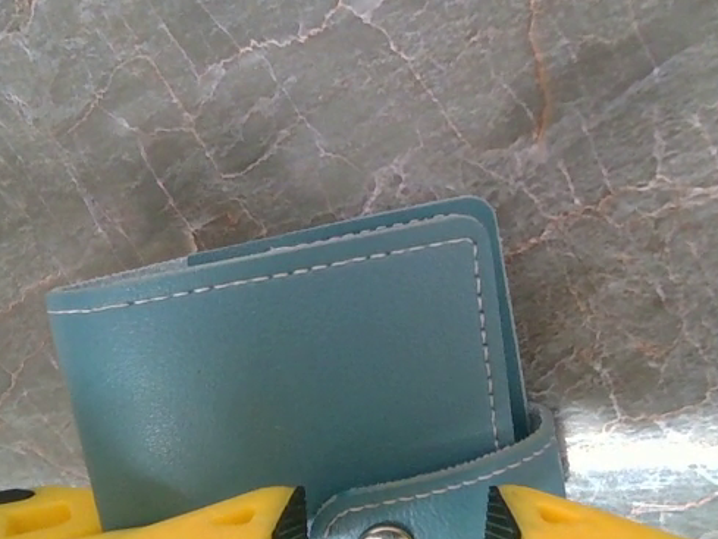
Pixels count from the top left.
**Question:** Taking 0.14 meters as the threshold, is the surface at (216, 341) beyond it from the camera? (Y/N)
**Answer:** N.

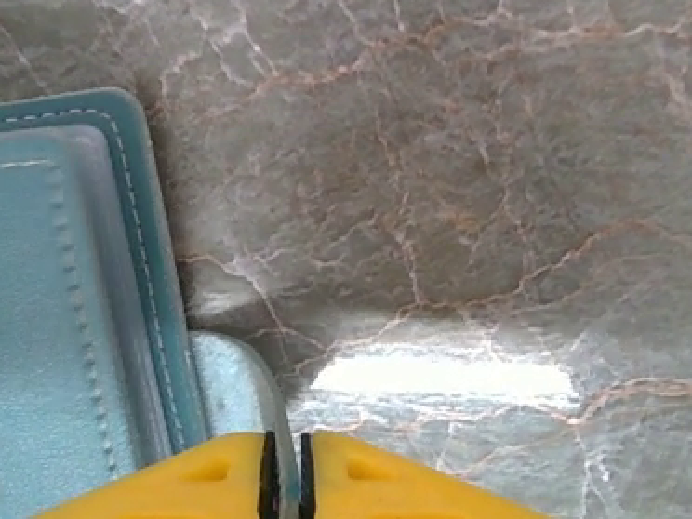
**Question:** Taking 0.2 meters as the threshold, is the surface at (6, 60) beyond it from the camera? (Y/N)
**Answer:** N.

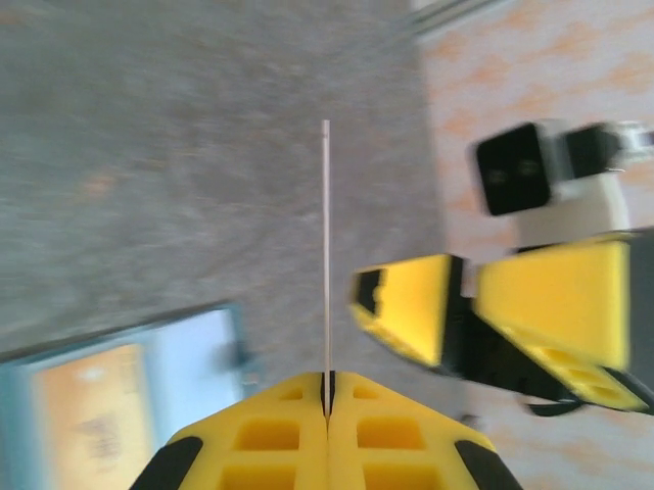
**Question:** Taking 0.4 meters as the threshold, is the card holder near (193, 352) beyond it from the camera? (Y/N)
**Answer:** N.

